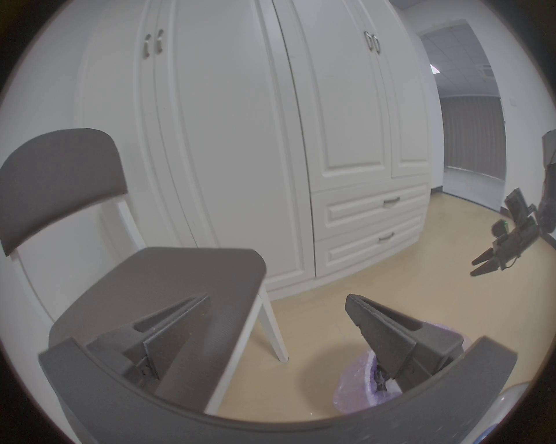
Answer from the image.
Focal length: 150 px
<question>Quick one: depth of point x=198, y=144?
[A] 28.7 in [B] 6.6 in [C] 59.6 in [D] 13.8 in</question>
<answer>D</answer>
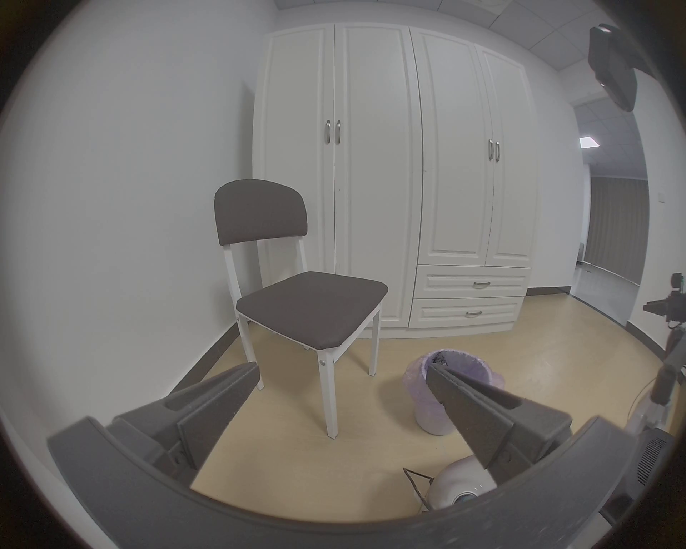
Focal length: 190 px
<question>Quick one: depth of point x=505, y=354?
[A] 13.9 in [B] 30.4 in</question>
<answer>B</answer>
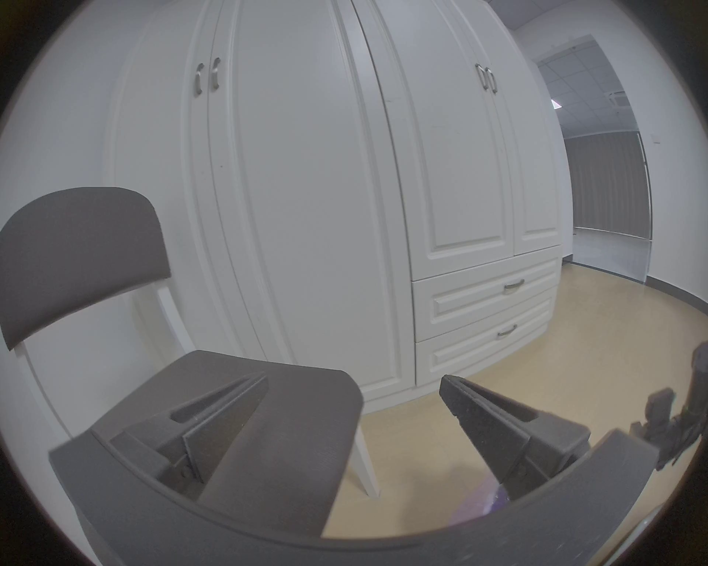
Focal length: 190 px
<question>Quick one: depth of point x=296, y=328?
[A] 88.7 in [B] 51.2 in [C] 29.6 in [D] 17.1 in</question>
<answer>D</answer>
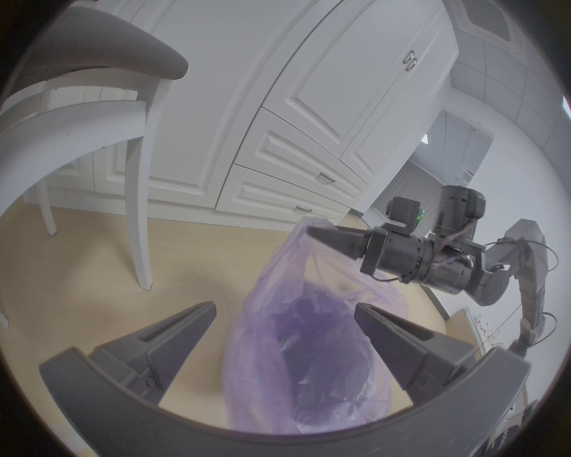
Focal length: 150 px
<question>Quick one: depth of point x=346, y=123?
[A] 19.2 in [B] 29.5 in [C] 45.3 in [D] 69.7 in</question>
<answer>A</answer>
